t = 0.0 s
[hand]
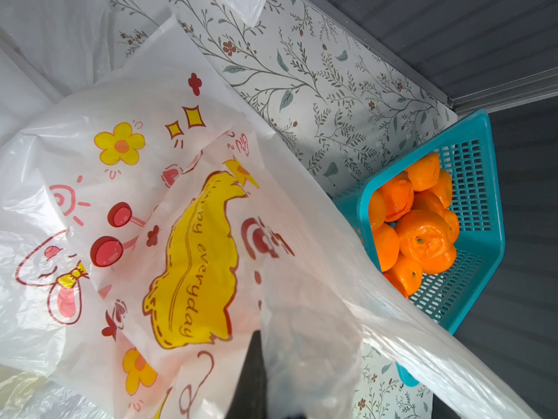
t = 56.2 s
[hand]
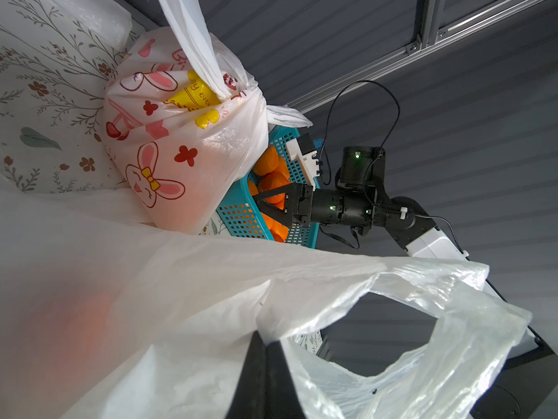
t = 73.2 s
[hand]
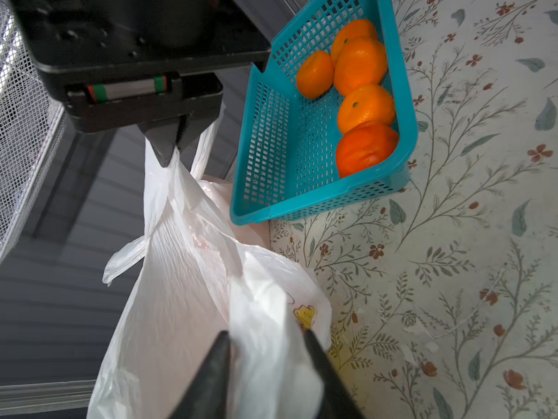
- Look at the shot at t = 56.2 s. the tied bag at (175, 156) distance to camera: 261 mm
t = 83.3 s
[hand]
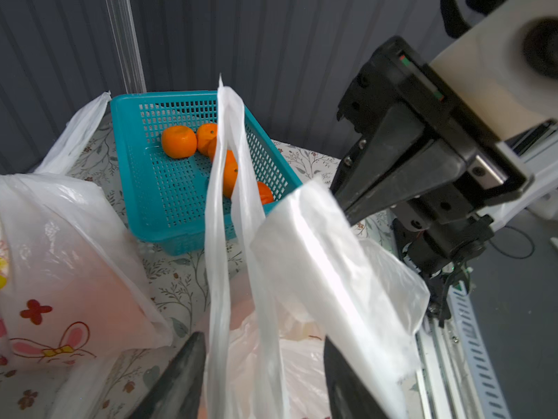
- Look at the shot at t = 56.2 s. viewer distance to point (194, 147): 262 mm
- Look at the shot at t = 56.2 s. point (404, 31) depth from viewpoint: 606 mm
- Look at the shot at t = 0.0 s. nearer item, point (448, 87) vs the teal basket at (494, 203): the teal basket at (494, 203)
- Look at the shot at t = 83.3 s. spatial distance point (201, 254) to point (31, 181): 229 mm
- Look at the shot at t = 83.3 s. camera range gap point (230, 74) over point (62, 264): 386 mm
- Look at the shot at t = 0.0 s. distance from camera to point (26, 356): 161 mm
